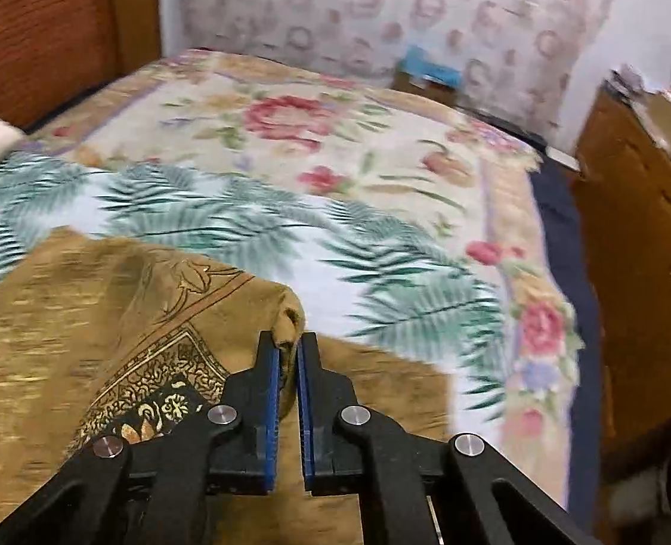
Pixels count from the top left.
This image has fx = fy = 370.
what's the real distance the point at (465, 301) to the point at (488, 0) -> 171.7 centimeters
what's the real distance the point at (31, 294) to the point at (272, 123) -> 78.9 centimeters
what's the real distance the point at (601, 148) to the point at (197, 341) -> 185.7 centimeters
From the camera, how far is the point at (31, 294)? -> 15.1 centimeters
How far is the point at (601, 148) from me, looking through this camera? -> 131.8 centimeters
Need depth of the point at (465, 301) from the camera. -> 21.0 centimeters
